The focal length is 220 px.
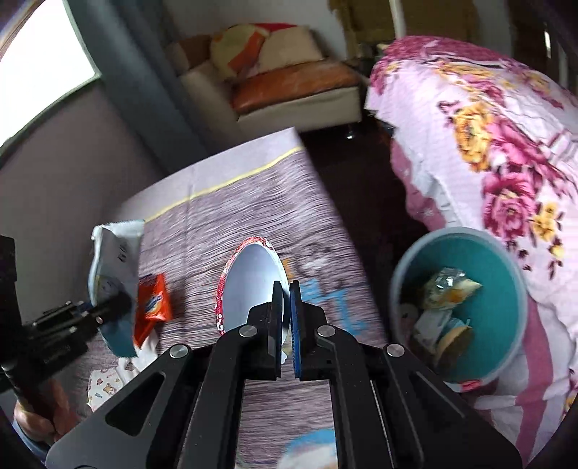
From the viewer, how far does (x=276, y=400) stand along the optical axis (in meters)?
0.168

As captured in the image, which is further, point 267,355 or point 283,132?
point 283,132

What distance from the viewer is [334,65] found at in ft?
3.130

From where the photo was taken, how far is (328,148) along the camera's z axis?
120.7cm

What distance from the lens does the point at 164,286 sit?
0.814 ft

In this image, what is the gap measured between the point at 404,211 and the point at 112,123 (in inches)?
49.49

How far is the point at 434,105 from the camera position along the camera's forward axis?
0.320 m

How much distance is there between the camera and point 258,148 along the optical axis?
421 mm

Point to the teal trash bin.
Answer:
(506, 299)

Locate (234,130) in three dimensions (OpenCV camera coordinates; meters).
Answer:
(-0.263, -0.526, 1.031)

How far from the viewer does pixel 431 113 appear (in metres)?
0.338

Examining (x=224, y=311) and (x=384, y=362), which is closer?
(x=384, y=362)

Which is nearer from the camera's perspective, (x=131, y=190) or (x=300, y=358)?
(x=300, y=358)

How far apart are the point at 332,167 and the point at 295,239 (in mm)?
941

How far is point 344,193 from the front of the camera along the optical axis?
0.995 m

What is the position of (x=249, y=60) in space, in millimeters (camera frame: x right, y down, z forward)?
(-225, -1087, 1074)

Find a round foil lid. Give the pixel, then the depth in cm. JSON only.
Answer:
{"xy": [253, 285], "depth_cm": 13.3}

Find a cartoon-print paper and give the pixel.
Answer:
(103, 386)

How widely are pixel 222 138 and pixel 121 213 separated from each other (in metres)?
0.744

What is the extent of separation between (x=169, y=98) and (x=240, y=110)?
36.6 cm
